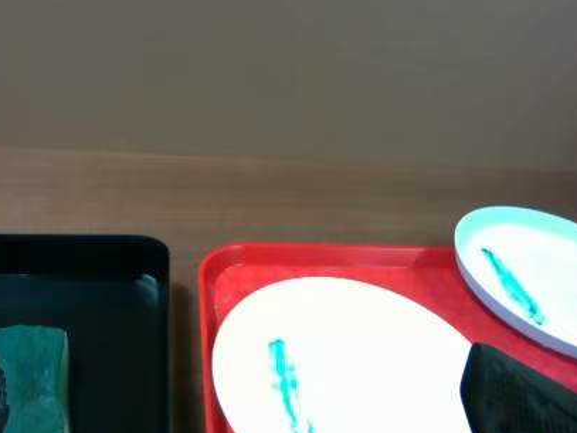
**If the robot turned its wrist camera as little as possible so that the red tray at pixel (414,270) just slipped out of view, would it turn left or right?**
left

**If the robot turns its camera a little to the right, does the green sponge at pixel (30,347) move toward the middle of the view?**
no

